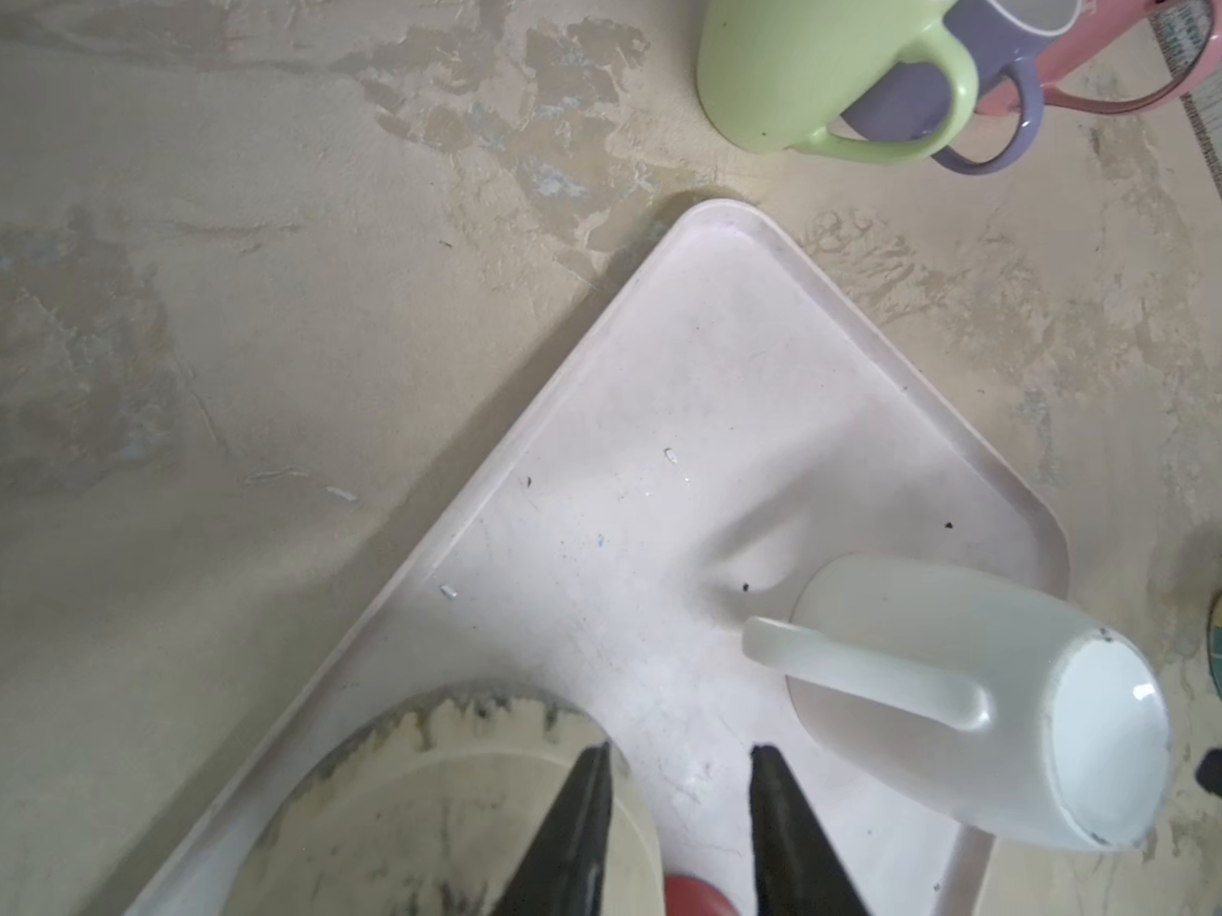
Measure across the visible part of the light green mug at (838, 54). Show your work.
True size: about 10.9 cm
Edges: (699, 54), (968, 54)
Size in the image = 968 - 699 = 269 px
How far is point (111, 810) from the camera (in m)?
0.15
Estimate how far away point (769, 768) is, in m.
0.08
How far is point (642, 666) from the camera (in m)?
0.21
